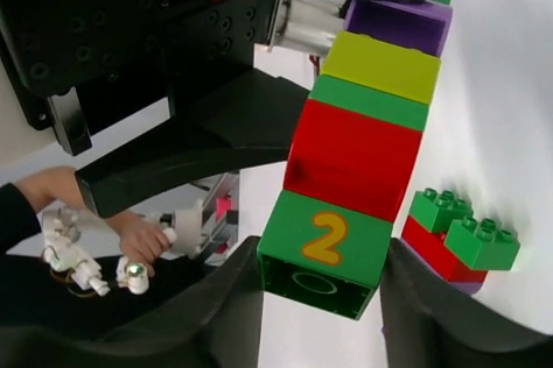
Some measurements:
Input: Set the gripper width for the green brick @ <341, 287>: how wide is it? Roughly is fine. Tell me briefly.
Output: Edge to edge, the green brick @ <341, 287> spans 3 cm.
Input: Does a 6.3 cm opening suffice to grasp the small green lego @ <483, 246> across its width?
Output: yes
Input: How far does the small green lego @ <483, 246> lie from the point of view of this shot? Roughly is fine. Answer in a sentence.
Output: From the viewpoint of this photo, the small green lego @ <483, 246> is 28 cm away.
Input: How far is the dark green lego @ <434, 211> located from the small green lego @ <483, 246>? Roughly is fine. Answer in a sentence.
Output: A straight line from the dark green lego @ <434, 211> to the small green lego @ <483, 246> would be 5 cm long.
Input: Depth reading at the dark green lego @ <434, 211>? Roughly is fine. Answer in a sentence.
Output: The picture puts the dark green lego @ <434, 211> at a depth of 32 cm.
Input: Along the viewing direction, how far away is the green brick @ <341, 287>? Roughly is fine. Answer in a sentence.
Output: The picture puts the green brick @ <341, 287> at a depth of 13 cm.
